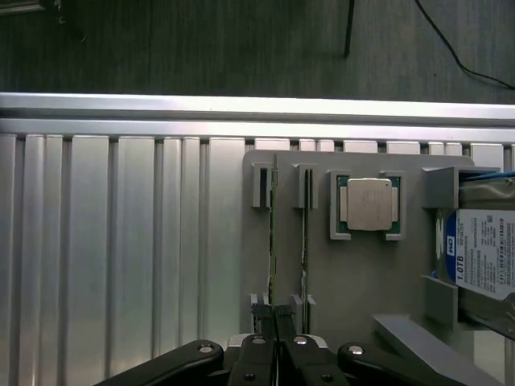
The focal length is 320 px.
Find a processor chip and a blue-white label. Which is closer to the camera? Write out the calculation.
Processor chip: at (369, 203), depth ≈ 26.0 cm
Blue-white label: at (483, 253), depth ≈ 21.7 cm
Depths: 21.7 < 26.0
Closer: blue-white label
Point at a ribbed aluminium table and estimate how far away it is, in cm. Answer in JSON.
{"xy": [113, 242], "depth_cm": 27.4}
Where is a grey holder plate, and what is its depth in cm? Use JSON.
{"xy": [362, 281], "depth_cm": 27.1}
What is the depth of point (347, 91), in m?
1.152
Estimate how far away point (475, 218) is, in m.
0.224
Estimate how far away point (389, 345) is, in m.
0.269
